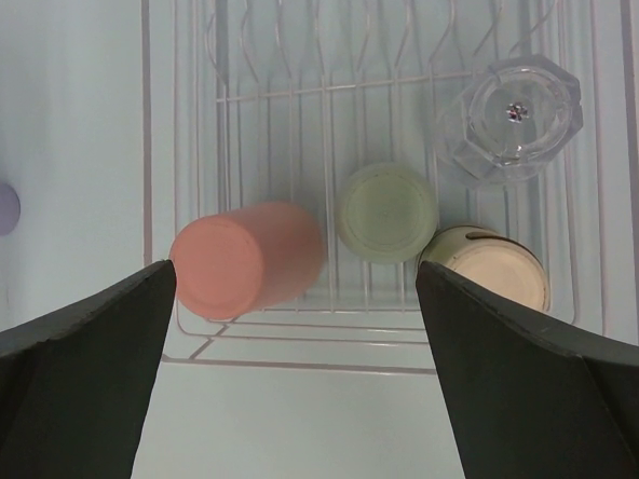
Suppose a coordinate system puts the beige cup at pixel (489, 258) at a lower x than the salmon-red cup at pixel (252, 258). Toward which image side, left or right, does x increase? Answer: left
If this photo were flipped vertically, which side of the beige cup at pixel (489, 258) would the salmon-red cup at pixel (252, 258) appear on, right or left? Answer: left
